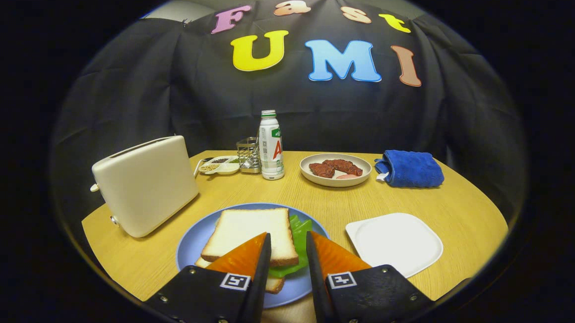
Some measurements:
[request] Identify whichever of the point at (321, 140) and the point at (343, 231) lies farther from the camera. Reply in plain English.
[reply] My answer is the point at (321, 140).
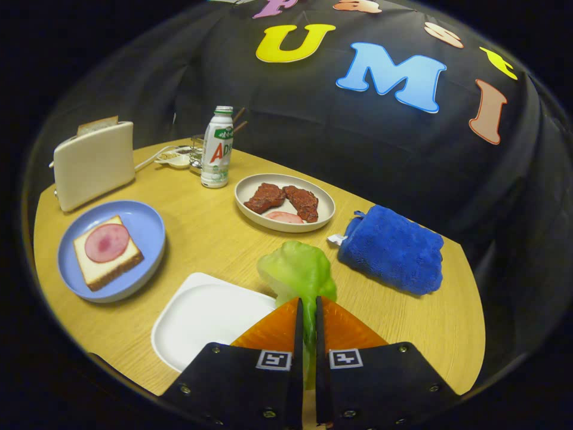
[request] Identify whichever of the point at (227, 326) and the point at (468, 189) lies farther from the camera. Reply in plain English.
[reply] My answer is the point at (468, 189).
